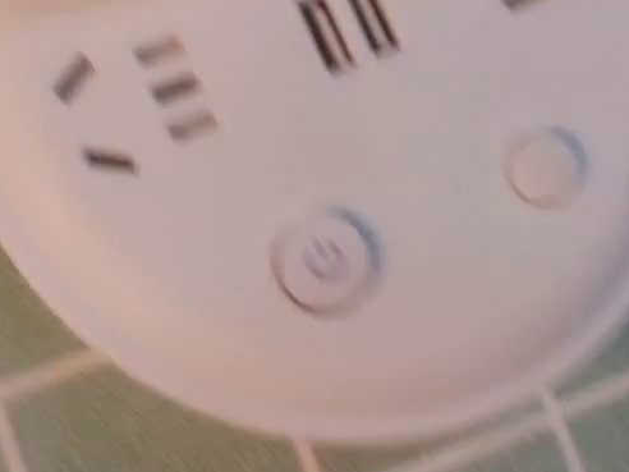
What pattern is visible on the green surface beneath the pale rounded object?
The green surface is marked with pale crossing lines that resemble a grid.
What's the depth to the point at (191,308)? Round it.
17 cm from the camera.
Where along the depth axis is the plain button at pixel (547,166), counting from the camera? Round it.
18 cm from the camera.
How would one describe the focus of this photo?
Soft and somewhat blurred.
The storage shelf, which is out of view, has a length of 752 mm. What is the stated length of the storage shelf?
The stated length of the storage shelf is 752 mm.
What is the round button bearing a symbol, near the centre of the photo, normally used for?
It is normally used to switch a device on or off.
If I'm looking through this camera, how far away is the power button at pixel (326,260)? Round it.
18 cm or so.
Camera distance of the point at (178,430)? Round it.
Its depth is about 20 cm.
